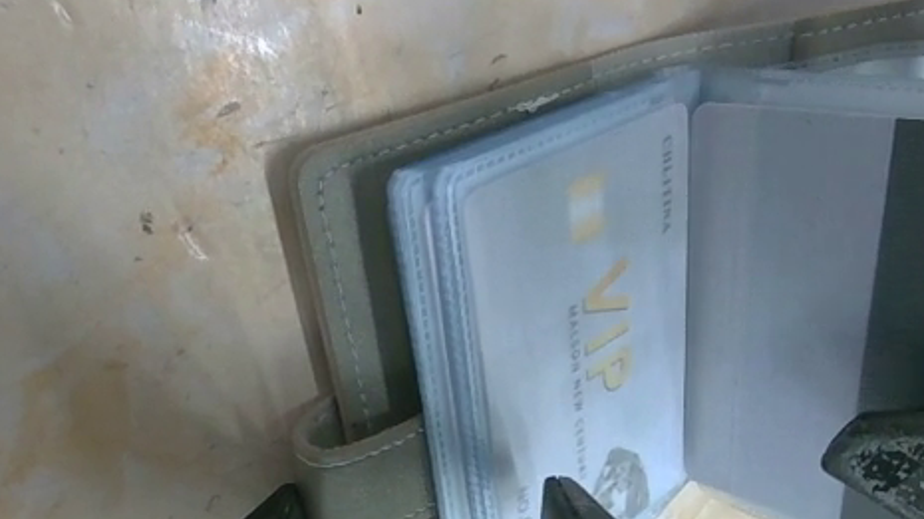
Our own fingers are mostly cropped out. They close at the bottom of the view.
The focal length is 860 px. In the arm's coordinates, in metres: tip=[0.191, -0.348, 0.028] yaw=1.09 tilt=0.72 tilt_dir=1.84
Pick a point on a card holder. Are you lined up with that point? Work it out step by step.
Card holder: at (358, 432)
Spot straight below the gripper: (427, 499)
Offset right in the image ≈ -0.009 m
Offset up in the image ≈ 0.012 m
Image right, in the arm's axes = (cos(yaw), sin(yaw)) = (cos(1.09), sin(1.09)) = (0.462, 0.887)
Image up, in the arm's axes = (-sin(yaw), cos(yaw)) = (-0.887, 0.462)
Move = offset right * image right + offset up * image up = -0.009 * (0.462, 0.887) + 0.012 * (-0.887, 0.462) = (-0.015, -0.002) m
Target = tip + move = (0.191, -0.348) + (-0.015, -0.002) = (0.176, -0.350) m
Distance to move = sqrt((-0.015)^2 + (-0.002)^2) = 0.015 m
Lined up (within 0.02 m)? 0.015 < 0.02, so yes
